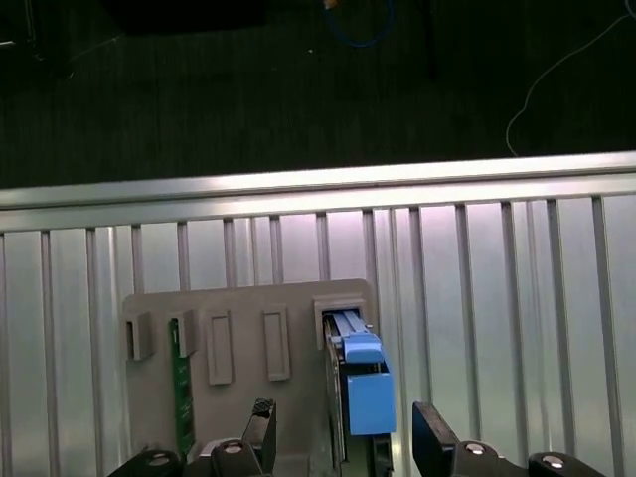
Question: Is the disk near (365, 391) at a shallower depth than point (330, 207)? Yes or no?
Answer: Yes

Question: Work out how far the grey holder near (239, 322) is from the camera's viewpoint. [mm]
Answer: Approximately 320 mm

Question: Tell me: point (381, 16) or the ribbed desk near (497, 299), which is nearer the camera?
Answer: The ribbed desk near (497, 299)

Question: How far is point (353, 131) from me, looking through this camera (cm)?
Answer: Approximately 118.0 cm

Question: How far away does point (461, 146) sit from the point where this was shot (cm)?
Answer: Approximately 117.6 cm

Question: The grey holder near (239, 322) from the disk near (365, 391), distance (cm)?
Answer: Approximately 16.8 cm

